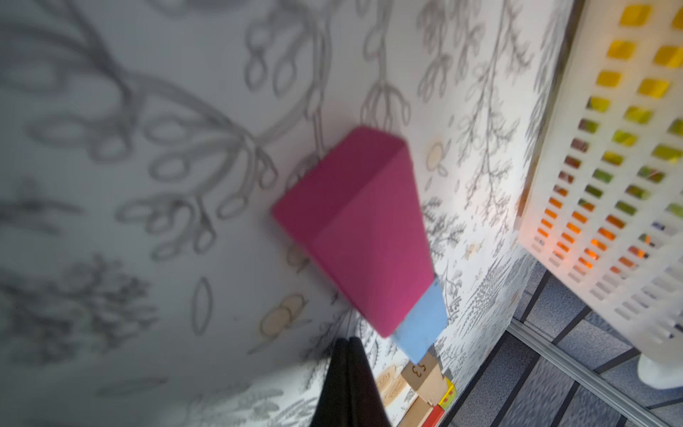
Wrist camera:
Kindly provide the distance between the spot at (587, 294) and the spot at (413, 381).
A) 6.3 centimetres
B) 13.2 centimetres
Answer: B) 13.2 centimetres
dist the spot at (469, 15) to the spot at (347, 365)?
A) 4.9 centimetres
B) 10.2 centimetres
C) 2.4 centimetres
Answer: B) 10.2 centimetres
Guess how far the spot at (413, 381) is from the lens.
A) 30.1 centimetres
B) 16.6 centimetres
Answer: B) 16.6 centimetres
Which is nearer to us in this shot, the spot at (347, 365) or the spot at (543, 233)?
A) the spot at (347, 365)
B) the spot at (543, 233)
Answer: A) the spot at (347, 365)
